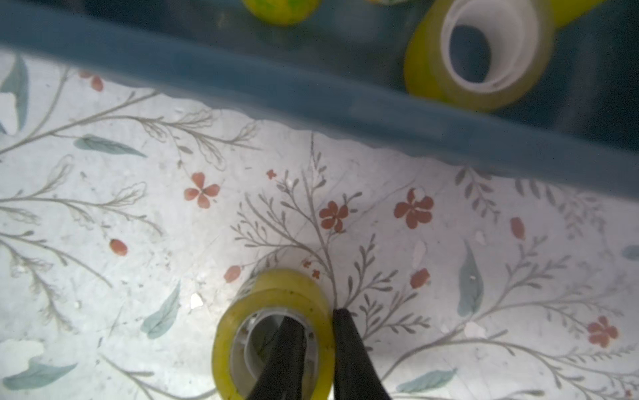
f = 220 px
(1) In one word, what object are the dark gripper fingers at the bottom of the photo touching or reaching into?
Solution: Roll
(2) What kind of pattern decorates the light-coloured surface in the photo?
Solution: A floral and leaf pattern
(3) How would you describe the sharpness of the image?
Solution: Soft and slightly blurry
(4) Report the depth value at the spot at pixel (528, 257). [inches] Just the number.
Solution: 4.0
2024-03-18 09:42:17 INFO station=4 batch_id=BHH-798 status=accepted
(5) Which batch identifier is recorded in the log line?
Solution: BHH-798
